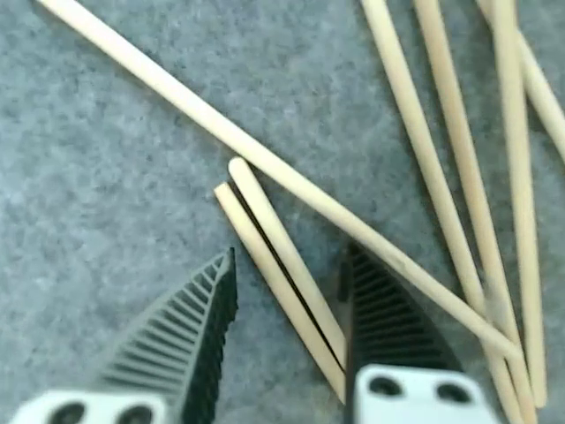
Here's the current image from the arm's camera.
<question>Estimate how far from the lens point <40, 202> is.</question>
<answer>About 12.2 centimeters from the camera.</answer>
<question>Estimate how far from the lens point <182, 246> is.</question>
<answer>About 13.1 centimeters from the camera.</answer>
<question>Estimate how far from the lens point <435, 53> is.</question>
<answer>About 12.8 centimeters from the camera.</answer>
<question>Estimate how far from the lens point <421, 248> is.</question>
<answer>About 14.5 centimeters from the camera.</answer>
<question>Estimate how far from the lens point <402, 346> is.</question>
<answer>About 8.8 centimeters from the camera.</answer>
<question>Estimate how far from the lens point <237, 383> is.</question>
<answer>About 14.5 centimeters from the camera.</answer>
